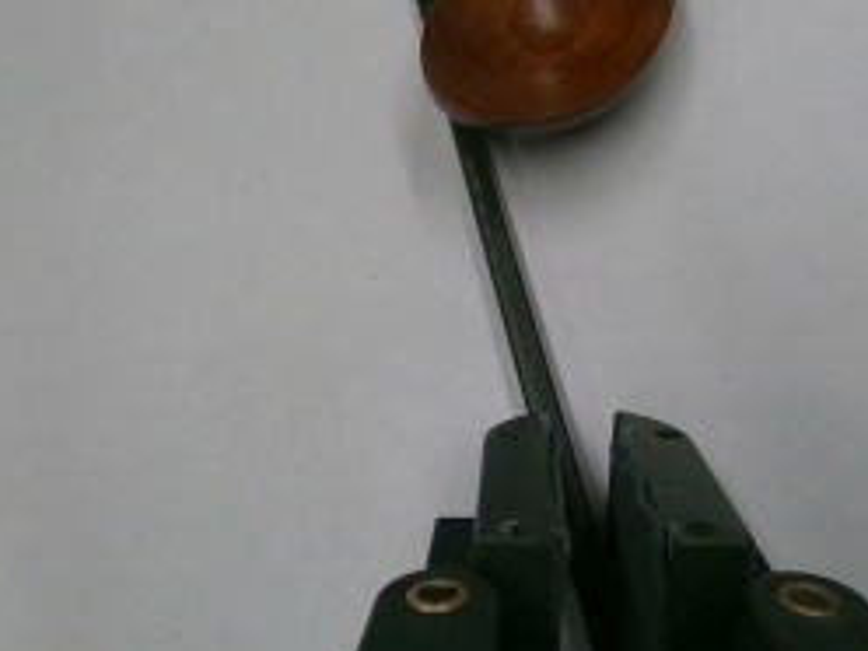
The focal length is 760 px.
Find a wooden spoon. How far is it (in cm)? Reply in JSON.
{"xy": [533, 61], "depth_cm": 13.6}
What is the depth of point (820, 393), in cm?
11.5
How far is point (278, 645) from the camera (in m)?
0.105
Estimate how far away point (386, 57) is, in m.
0.146
